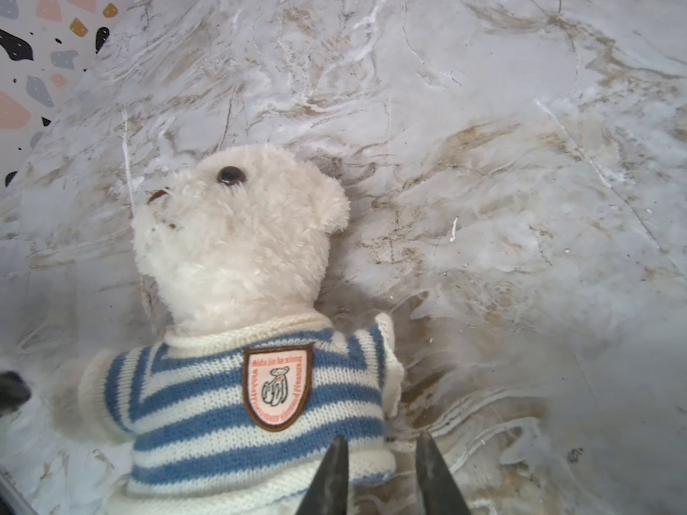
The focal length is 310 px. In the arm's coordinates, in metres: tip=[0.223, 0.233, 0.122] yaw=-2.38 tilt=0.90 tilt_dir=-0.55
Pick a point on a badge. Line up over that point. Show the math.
Badge: pixel (276, 383)
Spot straight below the gripper: (432, 429)
Offset right in the image ≈ -0.059 m
Offset up in the image ≈ 0.022 m
Image right, in the arm's axes = (cos(yaw), sin(yaw)) = (cos(-2.38), sin(-2.38)) = (-0.724, -0.690)
Image up, in the arm's axes = (-sin(yaw), cos(yaw)) = (0.690, -0.724)
Move = offset right × image right + offset up × image up = -0.059 × (-0.724, -0.690) + 0.022 × (0.690, -0.724) = (0.058, 0.025) m
Target = tip + move = (0.223, 0.233) + (0.058, 0.025) = (0.281, 0.258) m
Length of the move = √(0.058² + 0.025²) = 0.063 m
Already lined up (within 0.02 m)? 0.063 ≥ 0.02, so no
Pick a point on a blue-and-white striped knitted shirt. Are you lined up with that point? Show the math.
Blue-and-white striped knitted shirt: pixel (162, 396)
Spot straight below the gripper: (432, 429)
Offset right in the image ≈ -0.116 m
Offset up in the image ≈ 0.017 m
Image right, in the arm's axes = (cos(yaw), sin(yaw)) = (cos(-2.38), sin(-2.38)) = (-0.724, -0.690)
Image up, in the arm's axes = (-sin(yaw), cos(yaw)) = (0.690, -0.724)
Move = offset right × image right + offset up × image up = -0.116 × (-0.724, -0.690) + 0.017 × (0.690, -0.724) = (0.096, 0.068) m
Target = tip + move = (0.223, 0.233) + (0.096, 0.068) = (0.319, 0.301) m
Length of the move = √(0.096² + 0.068²) = 0.118 m
Lined up (within 0.02 m)? 0.118 ≥ 0.02, so no
